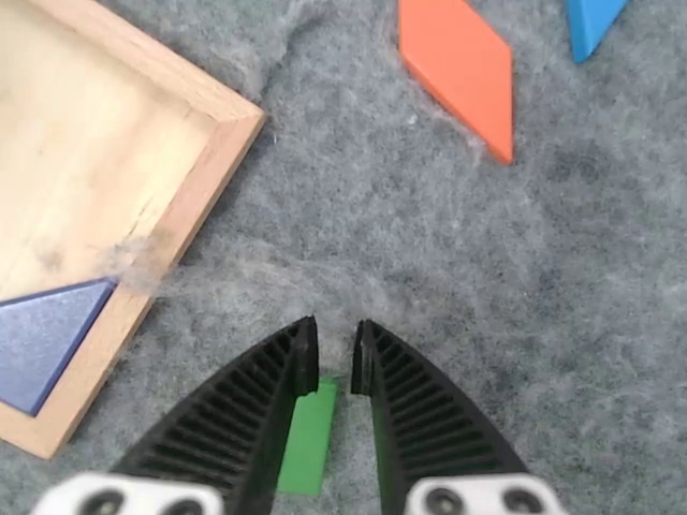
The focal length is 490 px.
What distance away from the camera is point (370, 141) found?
0.518 feet

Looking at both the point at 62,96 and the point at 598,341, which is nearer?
the point at 62,96

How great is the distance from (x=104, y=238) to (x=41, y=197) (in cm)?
2.3

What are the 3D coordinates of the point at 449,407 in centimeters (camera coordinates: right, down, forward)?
(2.2, 3.1, 9.7)

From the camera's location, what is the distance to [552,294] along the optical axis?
16.6 centimetres

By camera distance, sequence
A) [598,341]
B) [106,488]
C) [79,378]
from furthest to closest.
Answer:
1. [598,341]
2. [79,378]
3. [106,488]

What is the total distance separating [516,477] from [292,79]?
126 mm

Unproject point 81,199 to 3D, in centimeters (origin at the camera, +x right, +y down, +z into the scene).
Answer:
(-7.8, -1.6, 14.8)

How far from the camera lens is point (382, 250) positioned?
0.525ft

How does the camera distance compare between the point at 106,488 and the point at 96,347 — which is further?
the point at 96,347

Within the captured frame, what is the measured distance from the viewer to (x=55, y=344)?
0.144m

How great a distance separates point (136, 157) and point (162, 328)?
0.054 m

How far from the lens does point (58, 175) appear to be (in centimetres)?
14.7

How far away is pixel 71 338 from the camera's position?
14.4 cm

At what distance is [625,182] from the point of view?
168 mm

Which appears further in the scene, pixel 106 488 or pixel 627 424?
pixel 627 424

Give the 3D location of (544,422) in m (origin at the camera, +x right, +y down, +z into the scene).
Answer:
(0.070, 0.058, 0.168)

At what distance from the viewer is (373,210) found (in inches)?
6.26

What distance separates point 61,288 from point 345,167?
94 mm

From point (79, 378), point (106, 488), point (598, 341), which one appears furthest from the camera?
point (598, 341)

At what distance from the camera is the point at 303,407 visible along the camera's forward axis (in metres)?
0.154

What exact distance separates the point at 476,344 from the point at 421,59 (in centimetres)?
9.4

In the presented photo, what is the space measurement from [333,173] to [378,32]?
0.047m
